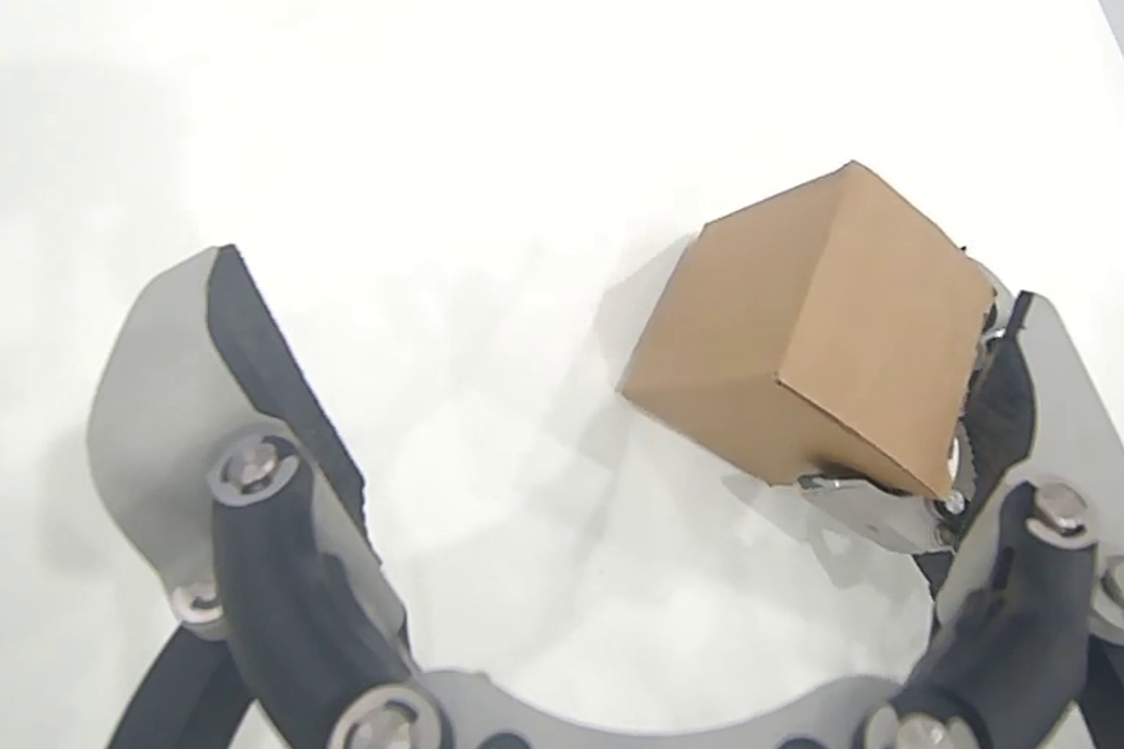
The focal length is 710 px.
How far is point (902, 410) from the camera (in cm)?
21.8
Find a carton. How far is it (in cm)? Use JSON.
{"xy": [809, 339], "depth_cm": 20.8}
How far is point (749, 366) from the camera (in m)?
0.21
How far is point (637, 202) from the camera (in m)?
0.28
